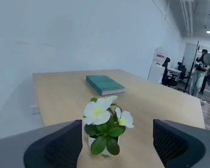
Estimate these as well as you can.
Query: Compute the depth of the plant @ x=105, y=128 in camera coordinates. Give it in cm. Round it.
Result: 16 centimeters
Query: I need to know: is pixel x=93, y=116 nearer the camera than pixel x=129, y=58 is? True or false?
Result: true
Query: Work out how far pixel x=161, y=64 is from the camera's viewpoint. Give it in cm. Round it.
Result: 195 centimeters
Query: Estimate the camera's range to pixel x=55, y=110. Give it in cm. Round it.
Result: 35 centimeters
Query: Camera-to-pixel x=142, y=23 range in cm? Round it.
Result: 130 centimeters
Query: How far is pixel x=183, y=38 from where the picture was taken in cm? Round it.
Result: 376 centimeters
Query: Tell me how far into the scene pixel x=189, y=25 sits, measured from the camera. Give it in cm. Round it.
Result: 255 centimeters
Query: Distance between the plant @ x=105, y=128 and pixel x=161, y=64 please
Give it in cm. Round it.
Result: 228 centimeters
